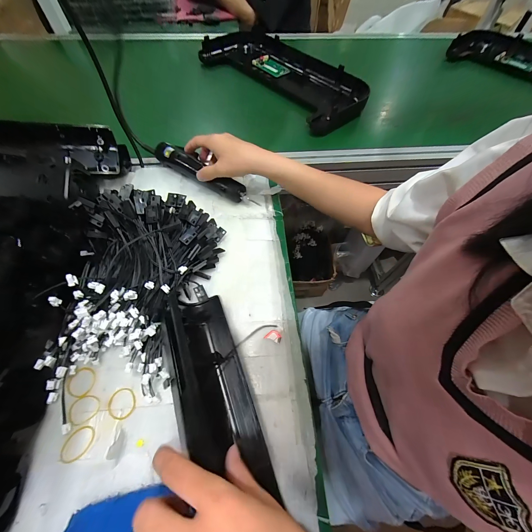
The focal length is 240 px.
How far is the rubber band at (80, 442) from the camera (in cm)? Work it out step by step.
Opposite edges: (90, 425), (64, 463)
Physical size across the view ≈ 4.7 cm
Size in pixels = √((90 − 64)² + (463 − 425)²) = 46 px
Distance = focal length × physical size / size in pixels = 240 × 4.7 / 46 = 24.5 cm
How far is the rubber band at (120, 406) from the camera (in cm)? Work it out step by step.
Opposite edges: (122, 387), (122, 420)
Physical size across the view ≈ 3.7 cm
Size in pixels = 420 − 387 = 33 px
Distance = focal length × physical size / size in pixels = 240 × 3.7 / 33 = 26.9 cm
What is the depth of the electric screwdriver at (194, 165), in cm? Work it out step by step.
Opposite edges: (156, 147), (246, 194)
Physical size across the view ≈ 18.3 cm
Size in pixels = √((246 − 156)² + (194 − 147)²) = 102 px
Distance = focal length × physical size / size in pixels = 240 × 18.3 / 102 = 43.1 cm
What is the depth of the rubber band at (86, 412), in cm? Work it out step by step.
Opposite edges: (68, 410), (99, 410)
Physical size across the view ≈ 3.3 cm
Size in pixels = 99 − 68 = 31 px
Distance = focal length × physical size / size in pixels = 240 × 3.3 / 31 = 25.5 cm
